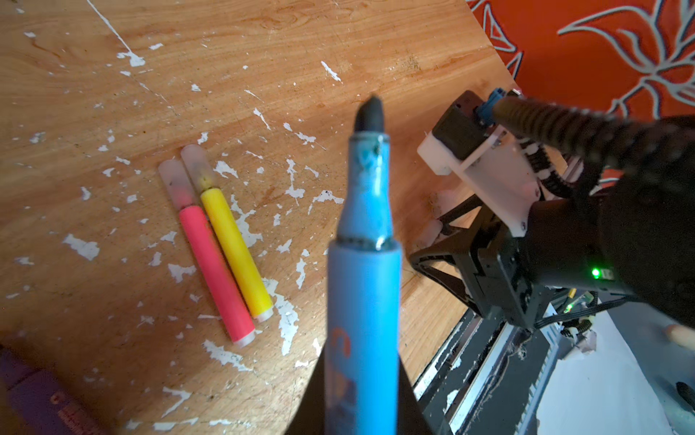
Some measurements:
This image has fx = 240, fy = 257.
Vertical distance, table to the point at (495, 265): 10.3 cm
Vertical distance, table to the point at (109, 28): 0.0 cm
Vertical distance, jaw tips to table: 11.5 cm
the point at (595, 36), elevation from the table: 9.6 cm
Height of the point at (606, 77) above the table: 8.2 cm
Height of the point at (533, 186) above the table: 11.8 cm
